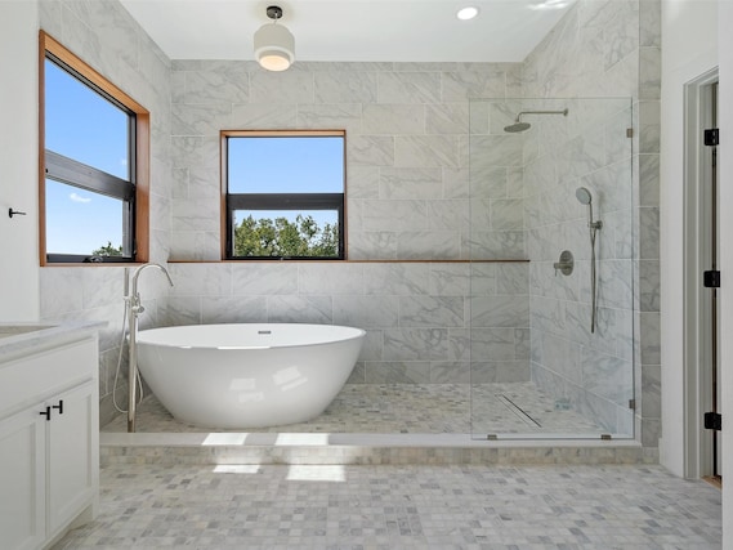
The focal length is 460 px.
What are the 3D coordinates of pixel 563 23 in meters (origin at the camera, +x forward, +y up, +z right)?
(3.28, 1.76, 1.37)

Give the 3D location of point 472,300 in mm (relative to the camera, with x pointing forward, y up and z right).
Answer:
(2899, -160, 654)

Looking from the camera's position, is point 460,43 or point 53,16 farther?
point 460,43

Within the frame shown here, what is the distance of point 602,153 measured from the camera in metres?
2.62

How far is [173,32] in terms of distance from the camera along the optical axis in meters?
3.31

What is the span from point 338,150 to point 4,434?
10.4 feet

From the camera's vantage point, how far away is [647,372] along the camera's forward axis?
8.13 ft

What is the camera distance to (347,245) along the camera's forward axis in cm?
385

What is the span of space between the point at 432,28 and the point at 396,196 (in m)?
1.25

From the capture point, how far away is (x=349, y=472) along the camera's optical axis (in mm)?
2317

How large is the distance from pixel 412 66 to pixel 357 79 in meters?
0.47

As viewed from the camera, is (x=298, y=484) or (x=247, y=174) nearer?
(x=298, y=484)

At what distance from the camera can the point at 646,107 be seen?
8.15 ft

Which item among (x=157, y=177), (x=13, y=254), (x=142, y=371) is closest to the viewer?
(x=13, y=254)

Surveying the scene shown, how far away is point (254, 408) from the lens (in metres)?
2.61

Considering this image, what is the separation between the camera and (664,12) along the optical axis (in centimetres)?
243

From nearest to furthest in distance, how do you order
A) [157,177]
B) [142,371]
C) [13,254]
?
[13,254]
[142,371]
[157,177]

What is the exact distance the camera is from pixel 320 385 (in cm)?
274

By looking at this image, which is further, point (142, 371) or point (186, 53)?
point (186, 53)

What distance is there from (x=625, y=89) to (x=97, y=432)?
3111 mm

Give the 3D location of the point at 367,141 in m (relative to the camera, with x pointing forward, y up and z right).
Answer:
(3.83, 1.11, 0.01)

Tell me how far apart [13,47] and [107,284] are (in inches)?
53.1

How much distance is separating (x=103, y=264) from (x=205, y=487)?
4.96 ft
